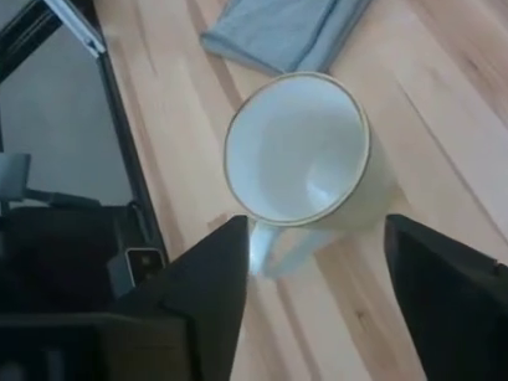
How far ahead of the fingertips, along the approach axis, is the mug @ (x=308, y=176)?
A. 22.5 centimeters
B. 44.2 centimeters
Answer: A
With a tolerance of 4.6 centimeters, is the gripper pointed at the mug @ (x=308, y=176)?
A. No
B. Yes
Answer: A
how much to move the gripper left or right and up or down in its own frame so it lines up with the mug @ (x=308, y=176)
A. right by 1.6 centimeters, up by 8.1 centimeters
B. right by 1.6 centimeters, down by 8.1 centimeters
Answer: B
